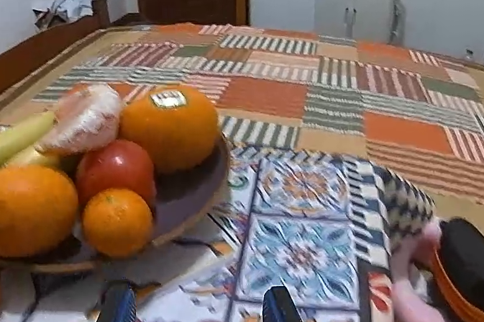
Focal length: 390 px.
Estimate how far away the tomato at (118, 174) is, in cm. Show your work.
Real size: about 4.5 cm
Edge pixels: (74, 174), (154, 174)
Apparent size = 154 - 74 = 80 px
Distance from the camera = focal length * real size / apparent size = 390 * 4.5 / 80 = 21.9 cm
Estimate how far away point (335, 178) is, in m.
0.267
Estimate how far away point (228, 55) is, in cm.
100.2
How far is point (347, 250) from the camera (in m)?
0.214
